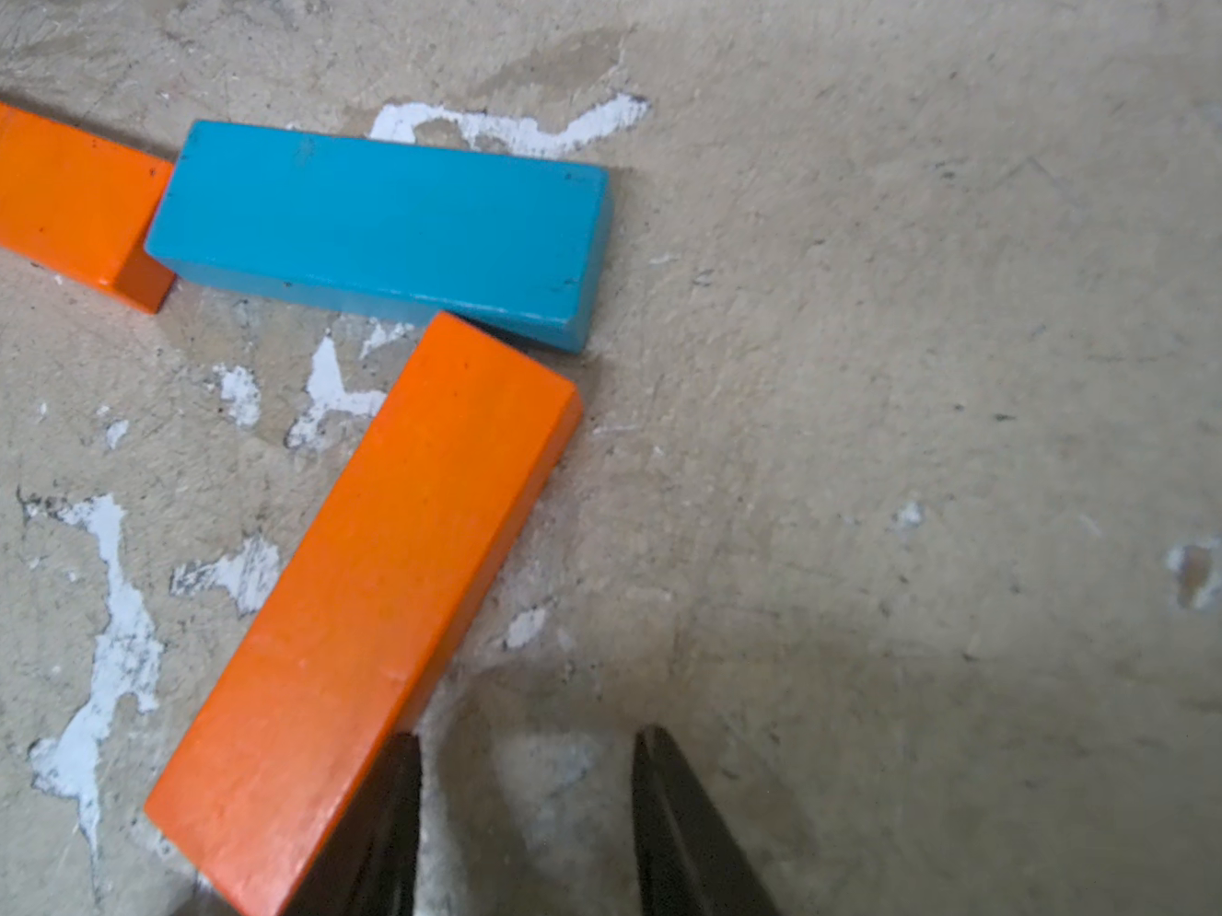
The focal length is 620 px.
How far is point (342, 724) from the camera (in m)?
0.095
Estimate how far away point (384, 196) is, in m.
0.116
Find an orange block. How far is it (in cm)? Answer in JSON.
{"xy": [56, 193], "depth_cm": 13.4}
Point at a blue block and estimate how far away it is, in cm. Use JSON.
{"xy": [344, 224], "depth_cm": 11.7}
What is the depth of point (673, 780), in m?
0.081
